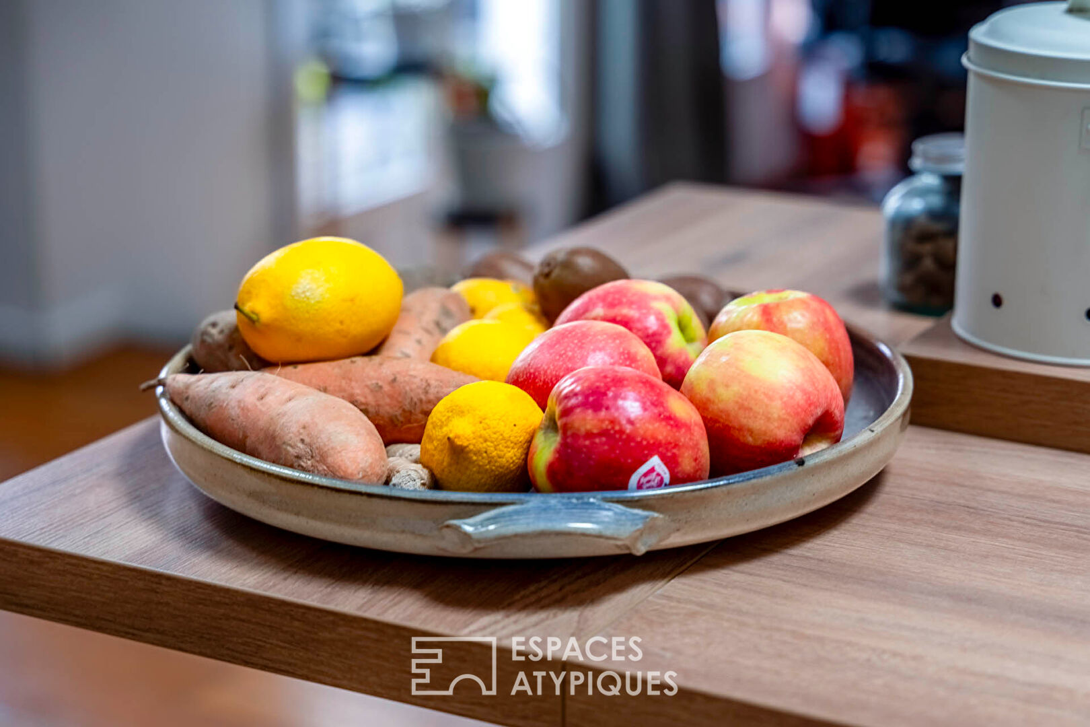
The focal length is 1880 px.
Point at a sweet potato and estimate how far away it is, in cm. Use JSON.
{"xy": [281, 422], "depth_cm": 87.7}
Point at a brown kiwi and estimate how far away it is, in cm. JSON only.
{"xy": [571, 277], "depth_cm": 102.5}
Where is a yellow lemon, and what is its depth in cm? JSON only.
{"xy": [317, 301], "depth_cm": 93.7}
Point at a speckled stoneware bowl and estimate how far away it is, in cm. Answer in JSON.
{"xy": [554, 510], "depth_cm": 80.6}
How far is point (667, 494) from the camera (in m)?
0.81
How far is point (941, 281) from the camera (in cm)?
116.5
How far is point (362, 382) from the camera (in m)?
0.93
